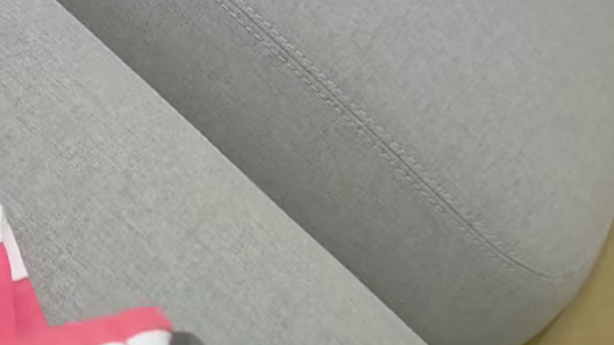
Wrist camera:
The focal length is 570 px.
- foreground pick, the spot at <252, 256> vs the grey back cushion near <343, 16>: The spot at <252, 256>.
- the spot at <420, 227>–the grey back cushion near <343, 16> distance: 13.9 centimeters.
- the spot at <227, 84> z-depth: 38.4 centimeters.
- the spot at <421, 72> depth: 40.6 centimeters.
